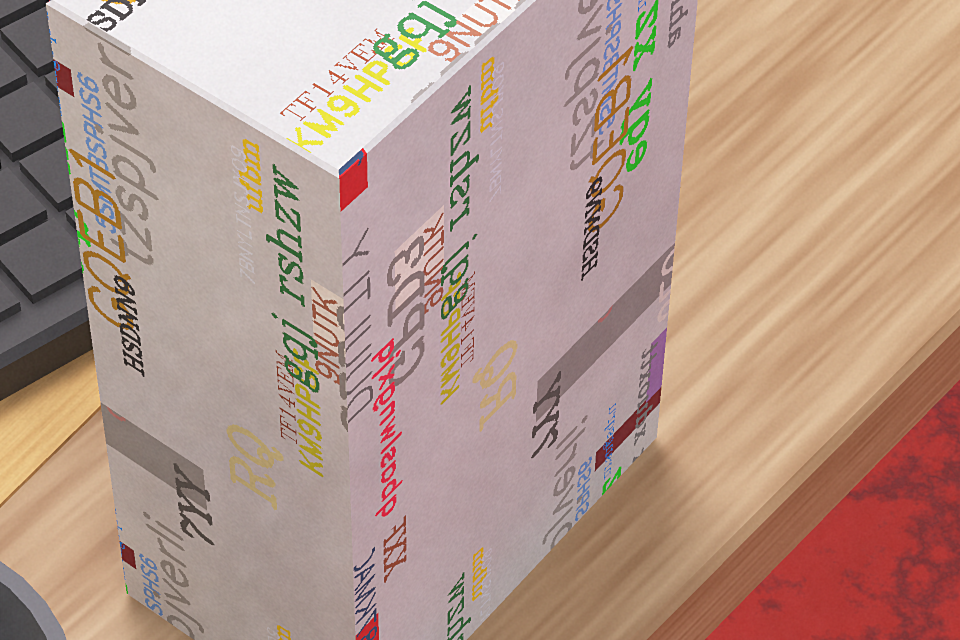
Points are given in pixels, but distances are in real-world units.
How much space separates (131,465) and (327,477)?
0.063 metres

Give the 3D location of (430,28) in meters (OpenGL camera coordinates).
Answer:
(-0.008, 0.047, -0.487)

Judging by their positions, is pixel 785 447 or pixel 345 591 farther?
pixel 785 447

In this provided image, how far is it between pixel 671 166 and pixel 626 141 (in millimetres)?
26

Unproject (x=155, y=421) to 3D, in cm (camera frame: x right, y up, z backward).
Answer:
(-6.0, -1.9, -56.1)

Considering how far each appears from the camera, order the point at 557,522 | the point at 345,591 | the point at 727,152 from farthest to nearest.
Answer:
1. the point at 727,152
2. the point at 557,522
3. the point at 345,591

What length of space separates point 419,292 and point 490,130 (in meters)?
0.031

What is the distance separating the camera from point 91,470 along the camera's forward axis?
0.641m

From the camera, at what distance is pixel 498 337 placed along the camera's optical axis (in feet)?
1.802

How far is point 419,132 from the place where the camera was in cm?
48.1

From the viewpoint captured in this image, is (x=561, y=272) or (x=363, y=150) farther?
(x=561, y=272)

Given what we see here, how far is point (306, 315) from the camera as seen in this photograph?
0.500m

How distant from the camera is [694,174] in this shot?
0.698 metres

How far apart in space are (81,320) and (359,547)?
13.0 cm

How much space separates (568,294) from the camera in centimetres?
56.6

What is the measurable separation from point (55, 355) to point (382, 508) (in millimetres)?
132

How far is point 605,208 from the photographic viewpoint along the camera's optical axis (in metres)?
0.560

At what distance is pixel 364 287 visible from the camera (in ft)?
1.617

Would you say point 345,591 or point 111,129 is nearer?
point 111,129

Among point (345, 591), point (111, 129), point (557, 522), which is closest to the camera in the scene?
point (111, 129)

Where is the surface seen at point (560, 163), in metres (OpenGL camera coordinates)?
(0.014, 0.028, -0.533)

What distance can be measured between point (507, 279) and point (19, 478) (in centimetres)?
14.8

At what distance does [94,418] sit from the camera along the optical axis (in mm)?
650
